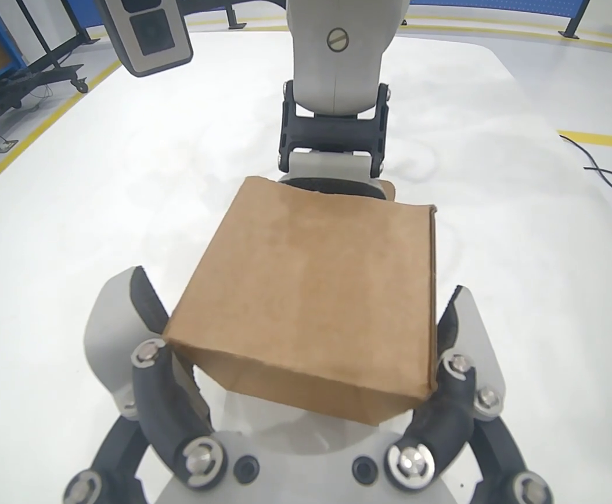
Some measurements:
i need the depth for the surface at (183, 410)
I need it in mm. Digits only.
70

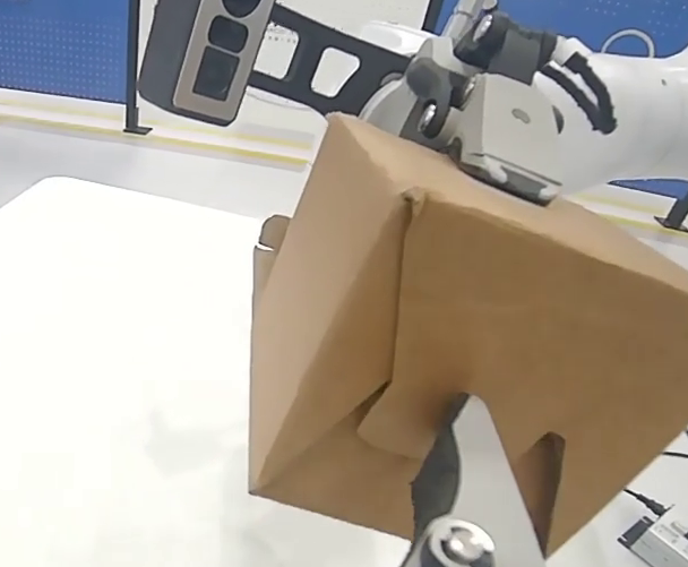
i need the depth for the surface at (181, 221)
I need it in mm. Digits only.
674

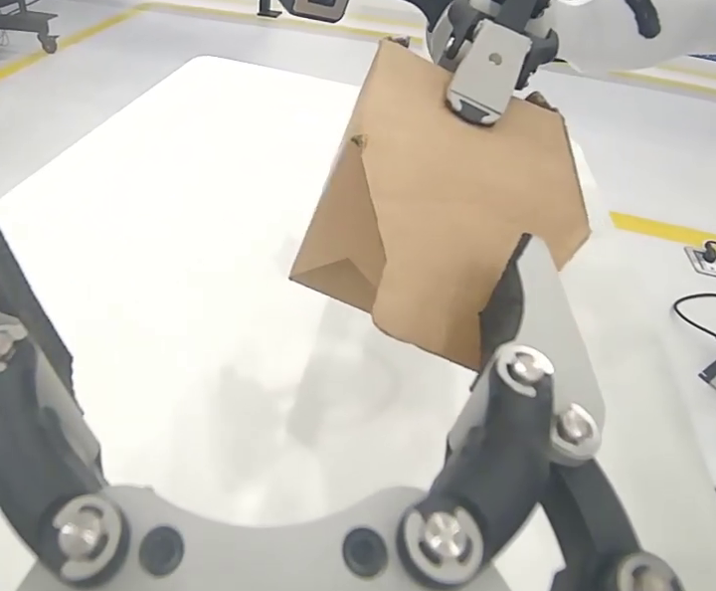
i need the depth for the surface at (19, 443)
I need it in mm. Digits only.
61

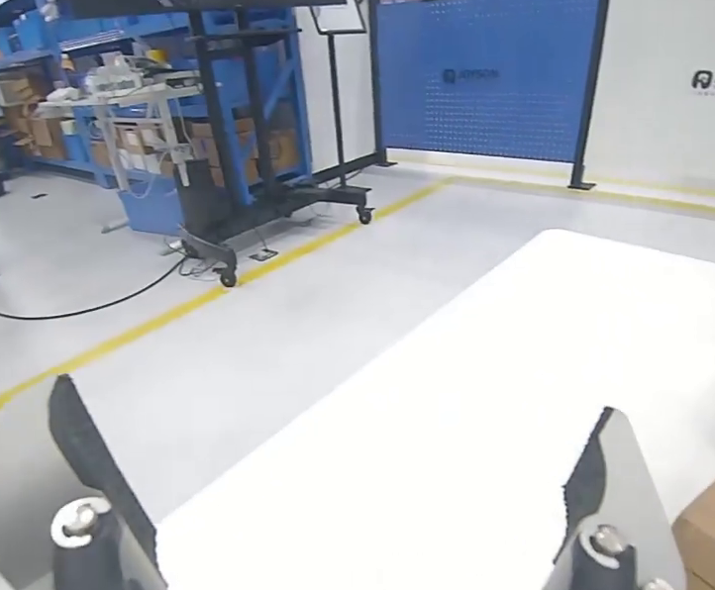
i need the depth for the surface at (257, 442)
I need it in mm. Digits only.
1235

